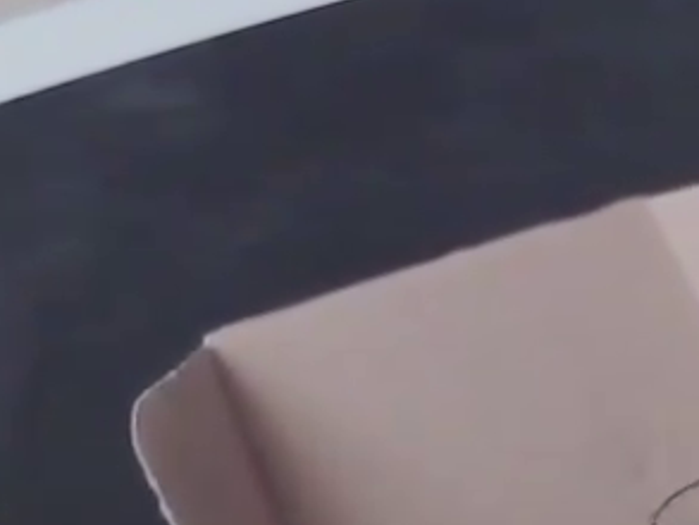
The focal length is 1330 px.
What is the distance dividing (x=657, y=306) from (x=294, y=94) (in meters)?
0.456

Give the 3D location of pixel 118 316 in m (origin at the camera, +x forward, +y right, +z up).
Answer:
(0.670, -0.120, -0.028)

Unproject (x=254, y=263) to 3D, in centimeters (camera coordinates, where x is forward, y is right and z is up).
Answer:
(69.6, -5.1, -0.1)

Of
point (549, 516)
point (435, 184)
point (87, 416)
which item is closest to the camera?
point (549, 516)

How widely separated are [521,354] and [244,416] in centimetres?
8.9

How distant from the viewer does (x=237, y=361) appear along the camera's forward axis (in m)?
0.392

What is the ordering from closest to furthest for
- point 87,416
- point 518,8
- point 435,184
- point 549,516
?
point 549,516
point 87,416
point 435,184
point 518,8

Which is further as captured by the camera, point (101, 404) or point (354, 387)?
point (101, 404)

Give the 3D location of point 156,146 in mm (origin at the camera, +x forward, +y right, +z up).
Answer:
(804, -120, 71)

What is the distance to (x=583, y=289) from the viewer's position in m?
0.421

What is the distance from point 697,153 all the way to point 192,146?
0.303 metres

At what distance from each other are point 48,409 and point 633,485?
12.55 inches

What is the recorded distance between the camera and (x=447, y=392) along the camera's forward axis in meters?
0.400

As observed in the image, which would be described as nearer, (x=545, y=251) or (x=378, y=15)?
(x=545, y=251)

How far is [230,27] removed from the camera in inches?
36.79

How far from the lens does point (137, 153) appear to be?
800mm

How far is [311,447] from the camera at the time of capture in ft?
1.267

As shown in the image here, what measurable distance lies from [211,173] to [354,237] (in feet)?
0.377

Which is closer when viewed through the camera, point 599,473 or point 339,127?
point 599,473

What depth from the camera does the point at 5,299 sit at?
27.15 inches

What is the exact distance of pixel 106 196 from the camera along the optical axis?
30.06 inches

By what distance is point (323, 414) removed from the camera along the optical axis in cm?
39.1

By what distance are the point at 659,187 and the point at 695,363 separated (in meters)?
0.316
